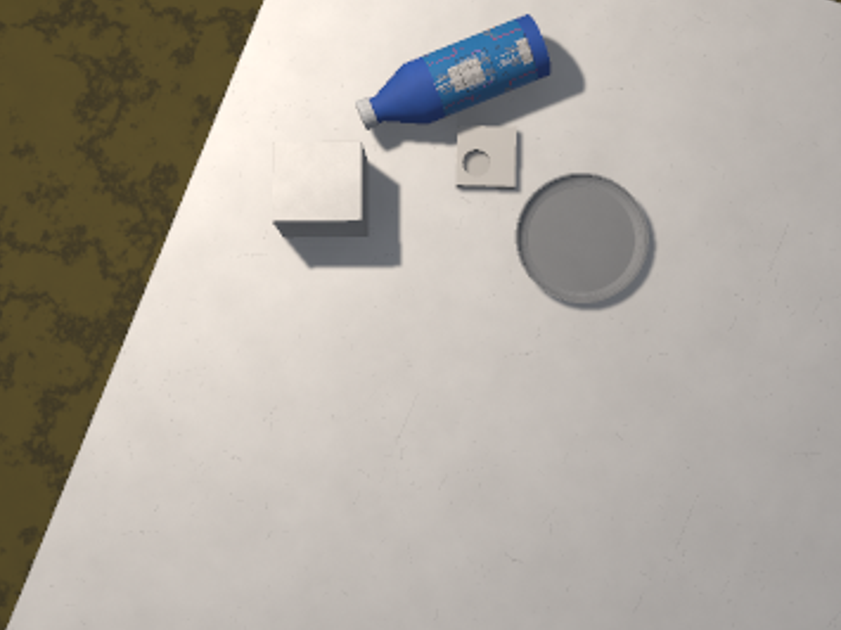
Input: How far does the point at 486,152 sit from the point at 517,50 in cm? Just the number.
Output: 10.4
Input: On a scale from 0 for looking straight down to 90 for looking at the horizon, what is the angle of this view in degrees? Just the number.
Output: 10
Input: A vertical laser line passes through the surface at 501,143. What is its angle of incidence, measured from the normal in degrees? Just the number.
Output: 1
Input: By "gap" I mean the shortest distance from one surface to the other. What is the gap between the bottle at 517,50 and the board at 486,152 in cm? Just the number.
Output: 1.3
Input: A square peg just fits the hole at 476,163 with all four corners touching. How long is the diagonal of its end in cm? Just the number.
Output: 2.8
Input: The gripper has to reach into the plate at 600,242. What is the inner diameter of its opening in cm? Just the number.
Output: 12.8
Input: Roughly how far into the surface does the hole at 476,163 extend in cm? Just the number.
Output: 0.8
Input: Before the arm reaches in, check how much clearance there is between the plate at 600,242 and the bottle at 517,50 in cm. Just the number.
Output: 9.7
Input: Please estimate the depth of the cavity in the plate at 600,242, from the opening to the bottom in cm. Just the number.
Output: 0.8
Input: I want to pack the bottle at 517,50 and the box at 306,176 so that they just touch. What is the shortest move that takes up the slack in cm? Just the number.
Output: 2.2
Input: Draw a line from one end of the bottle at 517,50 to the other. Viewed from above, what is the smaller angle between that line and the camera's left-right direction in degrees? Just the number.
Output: 22
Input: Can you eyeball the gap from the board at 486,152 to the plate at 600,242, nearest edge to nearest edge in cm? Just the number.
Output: 1.8
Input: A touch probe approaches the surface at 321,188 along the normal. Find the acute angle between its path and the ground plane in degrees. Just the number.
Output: 90
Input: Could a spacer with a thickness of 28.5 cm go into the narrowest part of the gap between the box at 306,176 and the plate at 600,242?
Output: nope
